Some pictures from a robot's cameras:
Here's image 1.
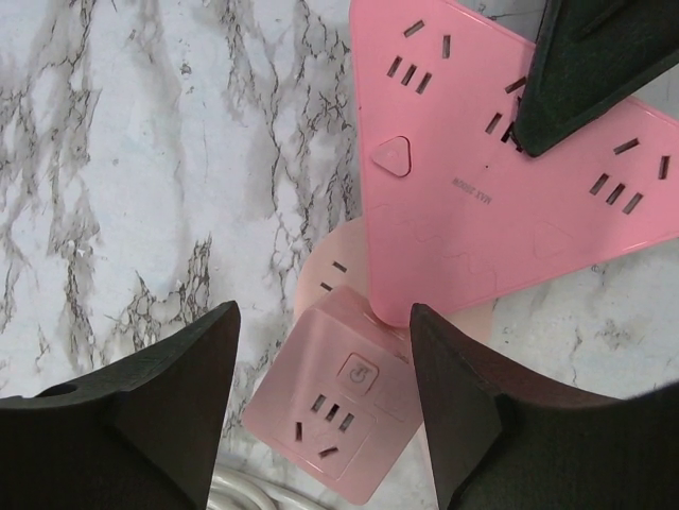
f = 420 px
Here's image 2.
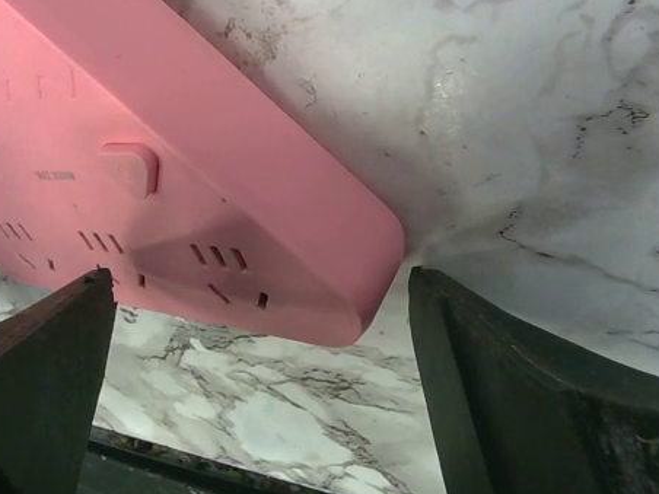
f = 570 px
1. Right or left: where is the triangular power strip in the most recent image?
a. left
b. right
a
